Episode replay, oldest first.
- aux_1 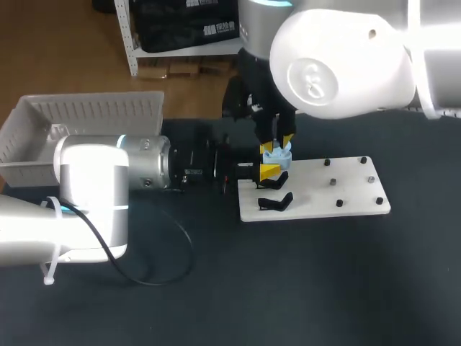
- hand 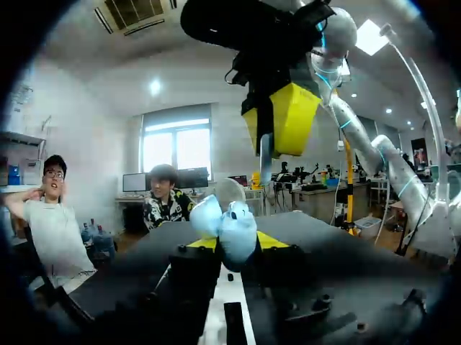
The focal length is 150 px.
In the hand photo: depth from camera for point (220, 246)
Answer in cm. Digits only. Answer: 9.8
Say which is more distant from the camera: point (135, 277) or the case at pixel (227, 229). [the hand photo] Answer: point (135, 277)
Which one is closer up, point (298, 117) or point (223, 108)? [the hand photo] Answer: point (298, 117)
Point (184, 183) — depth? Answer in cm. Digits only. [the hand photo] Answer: 228.3
